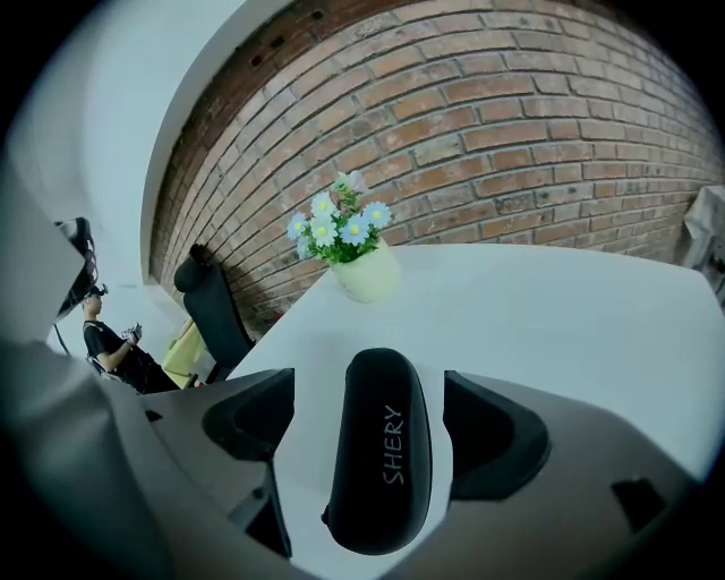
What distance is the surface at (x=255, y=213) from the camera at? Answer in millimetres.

It's roughly 522 mm from the lens.

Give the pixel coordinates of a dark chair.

(x=209, y=300)

